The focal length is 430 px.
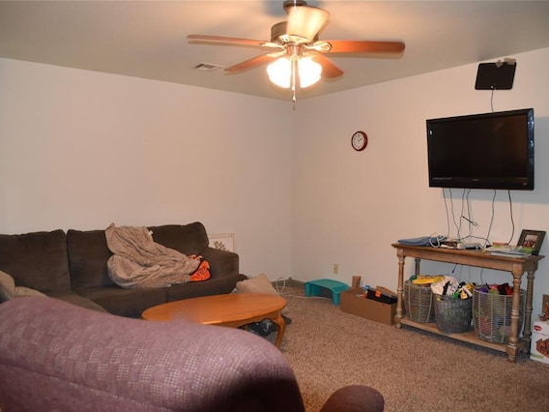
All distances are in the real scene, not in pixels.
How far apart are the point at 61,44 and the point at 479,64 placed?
3.49 m

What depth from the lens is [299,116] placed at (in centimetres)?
565

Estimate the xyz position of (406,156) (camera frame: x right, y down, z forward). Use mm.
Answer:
(1363, -514, 4405)

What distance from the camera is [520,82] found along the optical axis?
140 inches

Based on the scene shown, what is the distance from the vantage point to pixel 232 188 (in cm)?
525

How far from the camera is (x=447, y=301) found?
11.7 ft

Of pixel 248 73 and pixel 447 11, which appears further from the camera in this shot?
pixel 248 73

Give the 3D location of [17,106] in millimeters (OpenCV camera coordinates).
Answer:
(-2272, -878, 3843)

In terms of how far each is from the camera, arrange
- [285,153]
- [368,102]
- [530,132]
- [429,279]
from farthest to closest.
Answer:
[285,153] > [368,102] > [429,279] > [530,132]

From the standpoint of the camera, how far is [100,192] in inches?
169

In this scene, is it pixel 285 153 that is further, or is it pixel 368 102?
pixel 285 153

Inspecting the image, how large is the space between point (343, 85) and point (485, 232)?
2.16 meters

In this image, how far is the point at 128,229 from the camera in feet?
13.7

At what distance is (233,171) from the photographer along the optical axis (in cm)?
524

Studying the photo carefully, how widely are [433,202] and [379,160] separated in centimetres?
79

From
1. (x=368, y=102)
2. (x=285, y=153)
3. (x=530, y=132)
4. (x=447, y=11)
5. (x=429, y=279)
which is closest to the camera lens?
(x=447, y=11)

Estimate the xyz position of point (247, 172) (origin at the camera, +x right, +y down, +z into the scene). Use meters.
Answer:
(-0.33, -0.42, 5.38)

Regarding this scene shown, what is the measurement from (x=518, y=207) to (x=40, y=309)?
3.73 m

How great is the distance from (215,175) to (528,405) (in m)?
3.72

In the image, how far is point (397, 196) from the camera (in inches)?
177

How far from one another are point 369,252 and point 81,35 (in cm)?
345

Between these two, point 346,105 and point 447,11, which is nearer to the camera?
point 447,11

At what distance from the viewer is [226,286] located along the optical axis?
4.08 m
